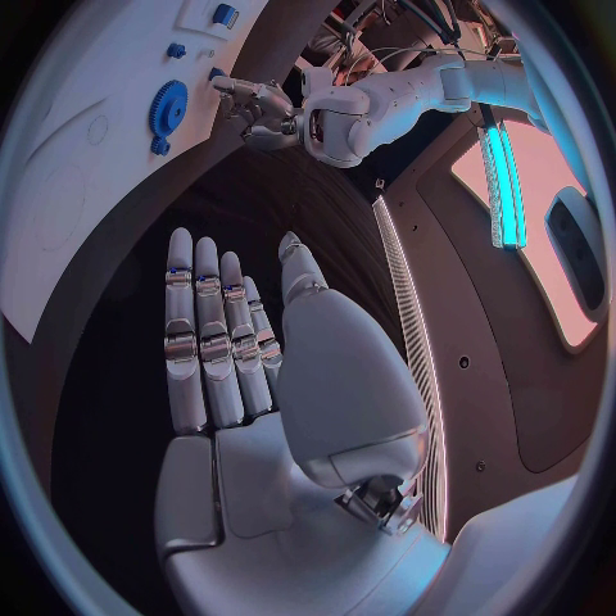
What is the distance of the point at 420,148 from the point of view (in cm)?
189.9

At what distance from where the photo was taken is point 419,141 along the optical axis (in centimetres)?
183.5

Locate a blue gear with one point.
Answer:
(167, 108)

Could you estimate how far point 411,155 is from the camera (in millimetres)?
2017

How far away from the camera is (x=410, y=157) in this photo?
2.038 metres
